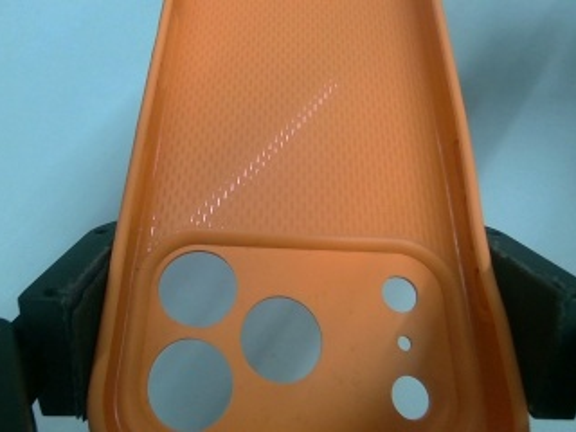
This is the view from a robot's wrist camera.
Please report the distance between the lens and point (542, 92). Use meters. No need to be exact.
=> 0.24 m.
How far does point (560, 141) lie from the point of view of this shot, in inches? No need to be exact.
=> 9 in.
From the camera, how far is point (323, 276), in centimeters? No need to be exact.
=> 8 cm.
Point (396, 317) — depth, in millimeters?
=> 79 mm.
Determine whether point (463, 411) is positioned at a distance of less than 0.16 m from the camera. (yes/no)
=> Yes.
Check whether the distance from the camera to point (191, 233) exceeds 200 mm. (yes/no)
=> No.
